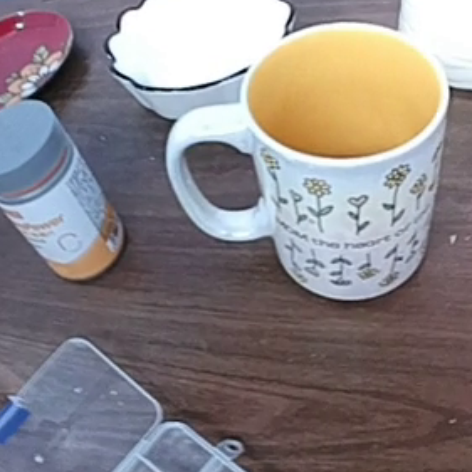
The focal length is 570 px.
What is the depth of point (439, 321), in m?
0.287
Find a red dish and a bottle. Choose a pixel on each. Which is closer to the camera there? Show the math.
Red dish: at (7, 61), depth ≈ 48.7 cm
Bottle: at (26, 158), depth ≈ 25.8 cm
Comparison: 25.8 < 48.7
Closer to the camera: bottle
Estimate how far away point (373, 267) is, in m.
0.269
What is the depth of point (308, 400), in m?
0.279
